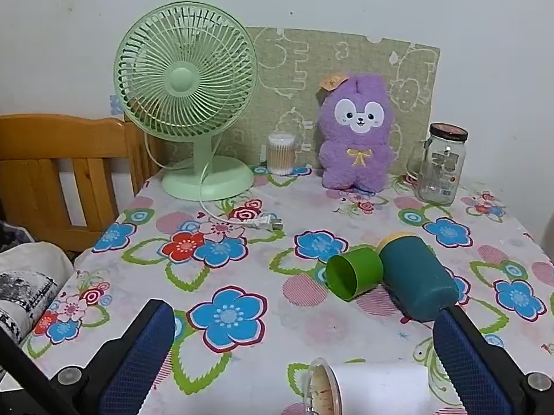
Q: If the green desk fan near <189, 95> slides right in the image, does the sideways gap between it and the small green cup near <353, 273> get smaller?
A: yes
Q: If things can only be pushed rightward in the camera's view, which of the green desk fan near <189, 95> or the white cup near <374, 399> should be pushed to widen the gap between them?
A: the white cup
Q: Suppose the dark teal cup near <417, 277> moved straight down the image without any sideways drift. Would it end up in the right half of the frame?
A: yes
